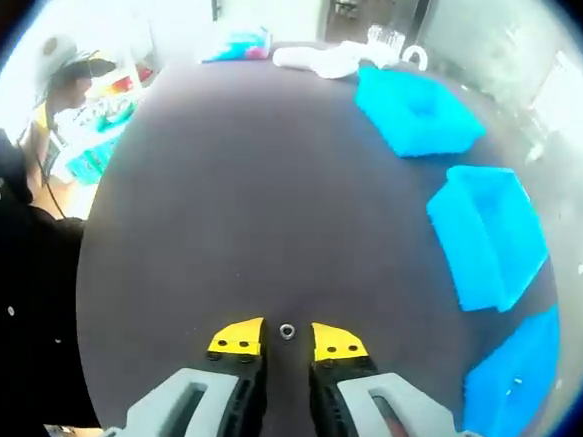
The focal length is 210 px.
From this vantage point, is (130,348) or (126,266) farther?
(126,266)

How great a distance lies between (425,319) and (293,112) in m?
0.243

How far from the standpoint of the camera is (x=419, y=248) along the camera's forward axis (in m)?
0.152

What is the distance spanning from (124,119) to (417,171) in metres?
1.390

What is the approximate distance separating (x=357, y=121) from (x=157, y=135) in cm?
23.8

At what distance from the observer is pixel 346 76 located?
287 mm

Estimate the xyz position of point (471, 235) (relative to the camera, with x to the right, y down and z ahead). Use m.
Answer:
(0.137, 0.012, 0.118)

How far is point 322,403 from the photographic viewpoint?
0.051m

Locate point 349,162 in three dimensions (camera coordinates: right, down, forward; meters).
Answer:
(0.055, -0.053, 0.190)

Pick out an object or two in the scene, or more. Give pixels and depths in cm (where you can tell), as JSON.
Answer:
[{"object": "dark bench", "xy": [232, 206], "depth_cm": 16.2}, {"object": "blue bins", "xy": [487, 231]}, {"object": "small nut", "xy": [286, 330], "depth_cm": 12.2}]

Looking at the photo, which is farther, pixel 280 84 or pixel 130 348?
pixel 280 84

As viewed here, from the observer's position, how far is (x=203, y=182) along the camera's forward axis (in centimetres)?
17.1

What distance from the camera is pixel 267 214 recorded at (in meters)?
0.160

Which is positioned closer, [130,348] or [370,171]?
[130,348]

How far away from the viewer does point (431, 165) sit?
0.660 feet

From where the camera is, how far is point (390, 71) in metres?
0.205

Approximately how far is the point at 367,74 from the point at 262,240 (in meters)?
0.221

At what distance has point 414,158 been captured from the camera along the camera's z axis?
0.203 m
